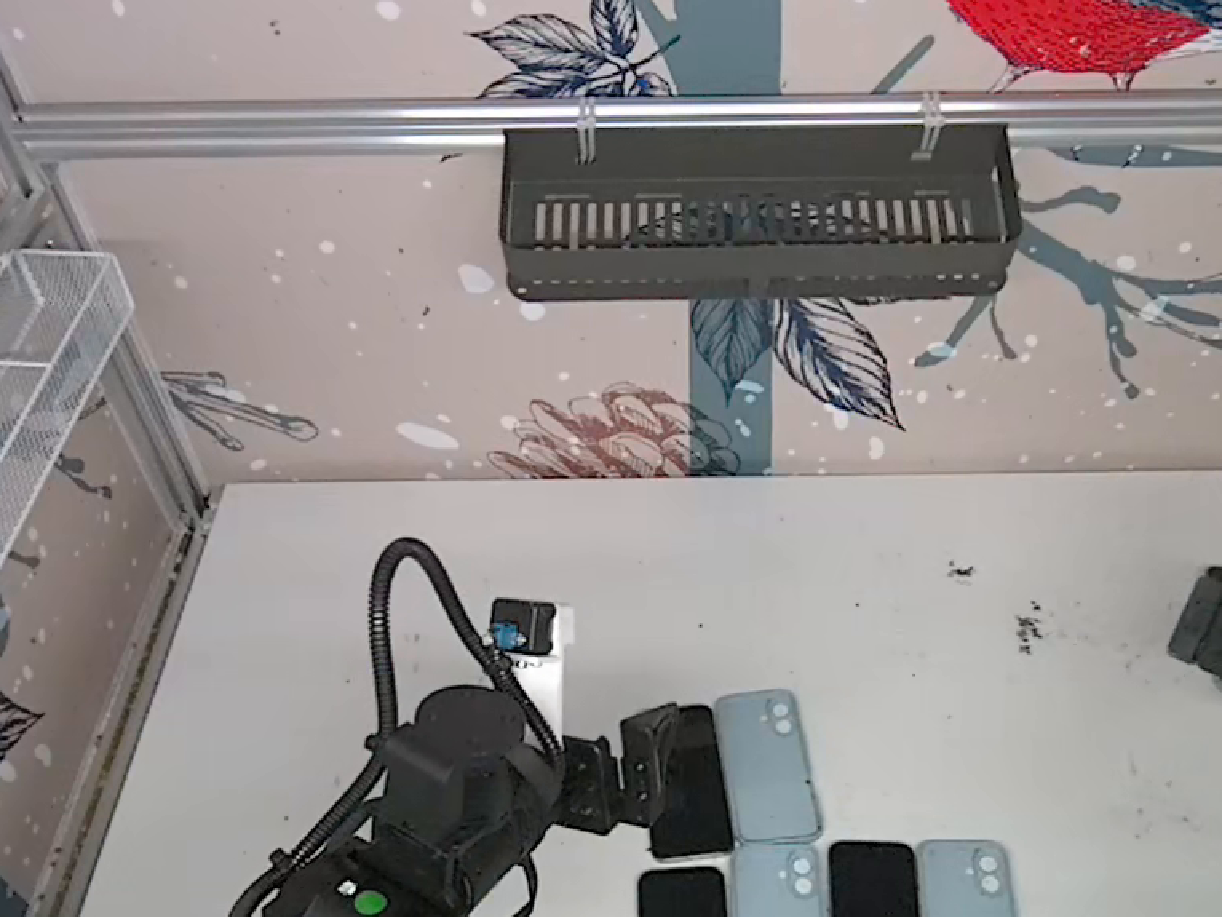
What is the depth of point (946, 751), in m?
1.056
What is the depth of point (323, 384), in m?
1.191
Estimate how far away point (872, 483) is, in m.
1.272
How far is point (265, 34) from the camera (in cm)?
92.9
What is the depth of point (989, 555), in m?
1.200
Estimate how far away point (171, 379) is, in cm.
119.3
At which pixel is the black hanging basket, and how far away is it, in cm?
(650, 213), 110.2 cm
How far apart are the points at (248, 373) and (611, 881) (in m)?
0.646
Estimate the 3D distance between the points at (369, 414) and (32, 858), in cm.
52.9
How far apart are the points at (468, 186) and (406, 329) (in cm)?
17.1
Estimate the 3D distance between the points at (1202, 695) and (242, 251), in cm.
98.2
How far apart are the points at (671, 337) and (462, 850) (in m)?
0.705
